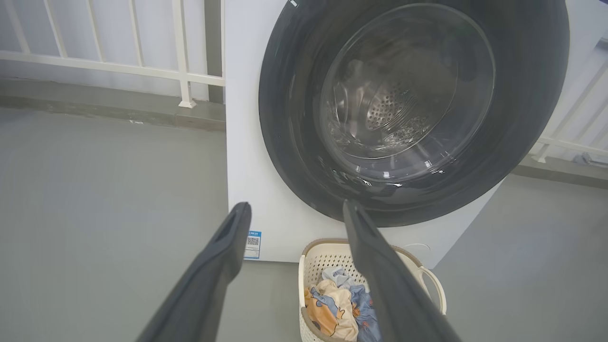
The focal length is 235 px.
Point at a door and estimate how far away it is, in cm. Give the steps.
Position in the image: (284, 142)
Edge pixels: (258, 113), (551, 113)
Span in pixels = 551 - 258 = 293 px
Real span ≈ 46.4 cm
Distance = focal length × real span / span in pixels = 235 × 46.4 / 293 = 37.2 cm
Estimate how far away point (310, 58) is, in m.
0.332
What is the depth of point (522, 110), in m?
0.367
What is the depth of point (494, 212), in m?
1.004
